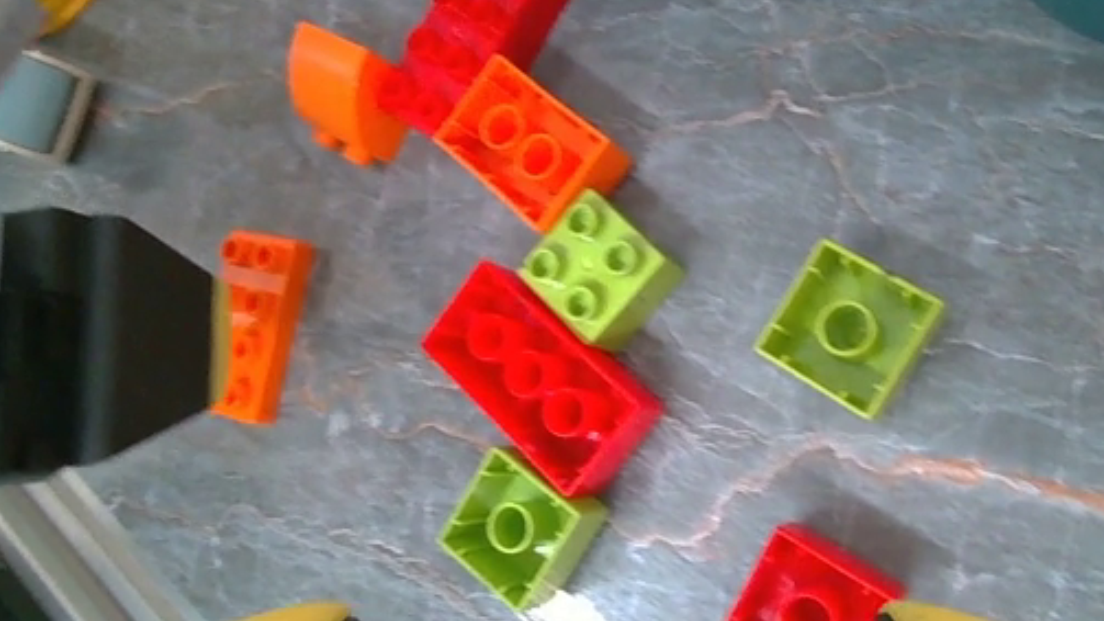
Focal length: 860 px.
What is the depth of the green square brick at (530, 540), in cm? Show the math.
Actual size ≈ 3.6 cm
Edge pixels: (461, 500), (577, 567)
Size in pixels = √((577 - 461)² + (567 - 500)²) = 134 px
Distance from the camera = focal length × actual size / size in pixels = 860 × 3.6 / 134 = 23.1 cm
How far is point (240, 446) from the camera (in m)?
0.299
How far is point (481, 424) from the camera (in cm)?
26.0
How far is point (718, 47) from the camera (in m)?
0.246
